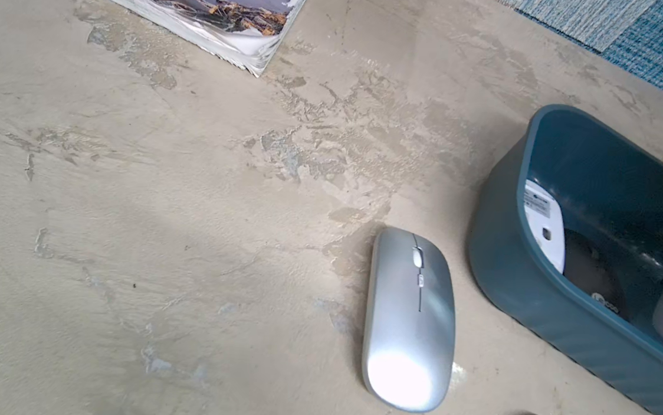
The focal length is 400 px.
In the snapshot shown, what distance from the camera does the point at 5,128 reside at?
0.219 m

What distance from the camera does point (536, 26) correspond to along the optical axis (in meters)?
0.515

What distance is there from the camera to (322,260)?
256 mm

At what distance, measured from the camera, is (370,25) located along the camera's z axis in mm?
399

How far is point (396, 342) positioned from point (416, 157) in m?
0.158

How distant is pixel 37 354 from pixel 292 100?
231 mm

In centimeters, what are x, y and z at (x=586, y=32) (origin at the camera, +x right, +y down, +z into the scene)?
(31.9, -20.5, 55.9)

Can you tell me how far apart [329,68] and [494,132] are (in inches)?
6.36

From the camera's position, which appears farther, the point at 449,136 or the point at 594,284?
the point at 449,136

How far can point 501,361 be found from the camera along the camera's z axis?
27.1 cm

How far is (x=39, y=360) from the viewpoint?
0.171 meters

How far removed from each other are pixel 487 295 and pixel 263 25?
0.255m

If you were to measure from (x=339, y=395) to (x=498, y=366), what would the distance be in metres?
0.116

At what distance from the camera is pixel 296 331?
0.227 m

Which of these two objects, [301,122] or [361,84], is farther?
[361,84]

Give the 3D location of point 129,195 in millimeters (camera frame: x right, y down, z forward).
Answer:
(-122, -7, 228)

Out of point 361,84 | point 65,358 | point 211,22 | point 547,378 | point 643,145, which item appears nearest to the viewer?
point 65,358

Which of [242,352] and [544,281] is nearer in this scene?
[242,352]

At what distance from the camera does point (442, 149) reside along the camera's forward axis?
35.0cm

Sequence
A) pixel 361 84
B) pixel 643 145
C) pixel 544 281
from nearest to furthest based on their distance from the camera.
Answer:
pixel 544 281 → pixel 361 84 → pixel 643 145

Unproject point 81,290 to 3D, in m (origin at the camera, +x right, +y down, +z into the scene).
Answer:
(-0.132, 0.041, 0.193)

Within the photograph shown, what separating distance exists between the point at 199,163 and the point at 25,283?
0.117m

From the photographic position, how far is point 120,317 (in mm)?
194
